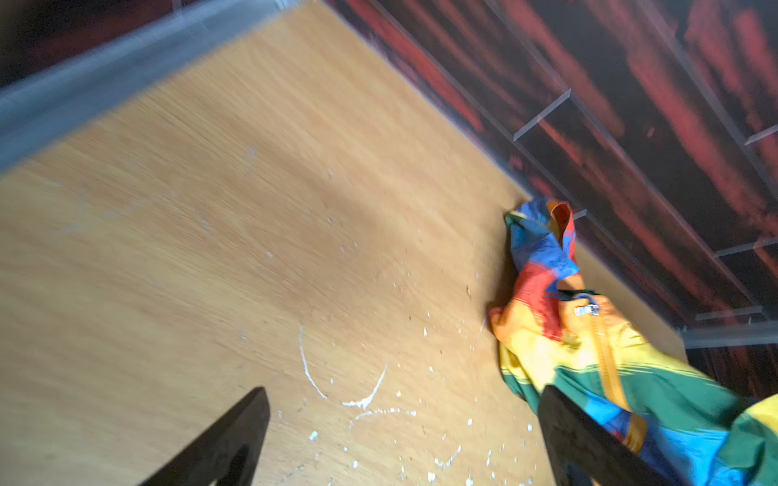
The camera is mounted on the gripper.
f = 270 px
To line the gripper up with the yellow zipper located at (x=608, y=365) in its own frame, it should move 25 cm to the right and 17 cm down.
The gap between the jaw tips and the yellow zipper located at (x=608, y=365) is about 34 cm.
